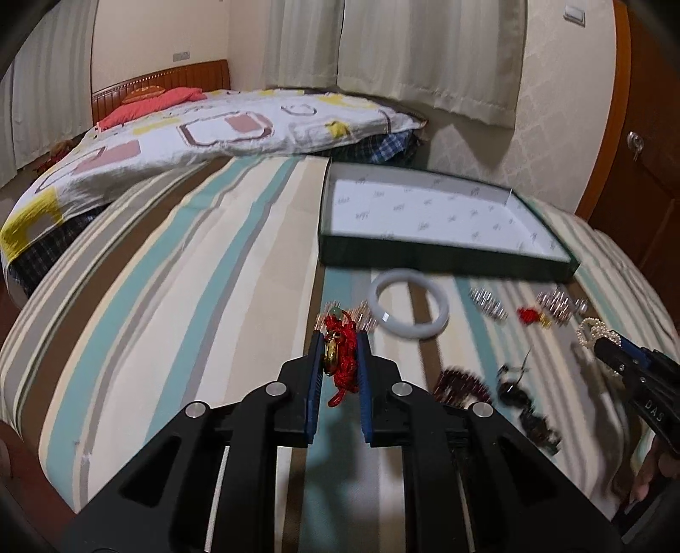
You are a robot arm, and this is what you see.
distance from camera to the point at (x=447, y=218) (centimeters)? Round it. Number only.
33

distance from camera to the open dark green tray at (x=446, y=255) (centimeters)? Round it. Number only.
23

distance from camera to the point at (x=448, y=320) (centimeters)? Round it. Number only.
20

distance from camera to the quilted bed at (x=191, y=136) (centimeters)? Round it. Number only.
52

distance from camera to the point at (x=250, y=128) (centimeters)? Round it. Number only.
62

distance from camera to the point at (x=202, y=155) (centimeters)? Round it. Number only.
49

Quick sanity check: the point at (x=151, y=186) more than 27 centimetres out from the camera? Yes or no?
yes

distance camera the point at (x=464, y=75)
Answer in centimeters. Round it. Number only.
66

